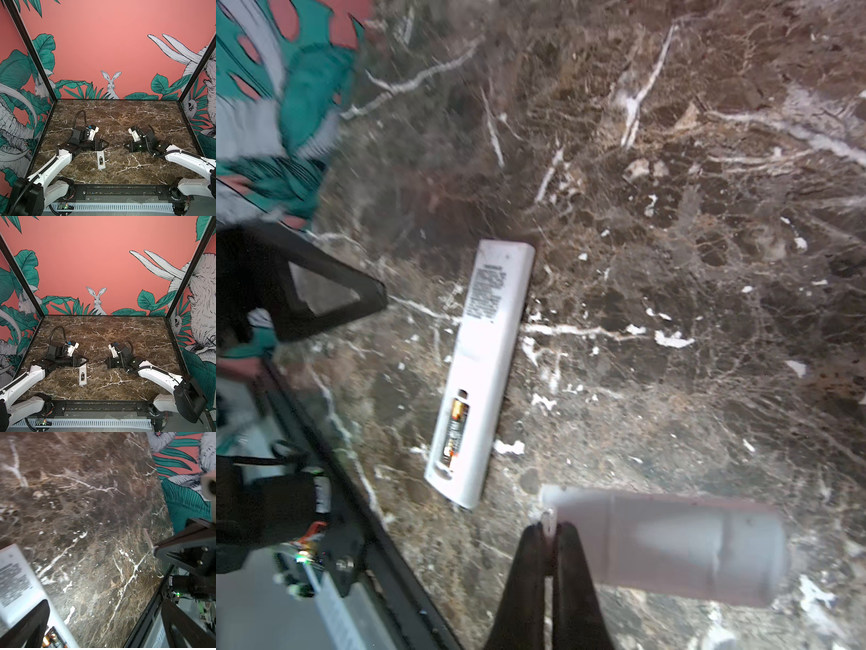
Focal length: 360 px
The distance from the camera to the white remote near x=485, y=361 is 25.9 cm.
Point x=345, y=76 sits 56.5 cm from the camera.
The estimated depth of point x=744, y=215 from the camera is 18.7 cm.
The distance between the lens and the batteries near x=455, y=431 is 26.8 cm.
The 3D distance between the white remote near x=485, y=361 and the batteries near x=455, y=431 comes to 5.6 cm.
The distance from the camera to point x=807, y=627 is 14.7 cm.
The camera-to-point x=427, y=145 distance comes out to 38.0 cm.
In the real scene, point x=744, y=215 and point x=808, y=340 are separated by 6.6 cm, point to point.
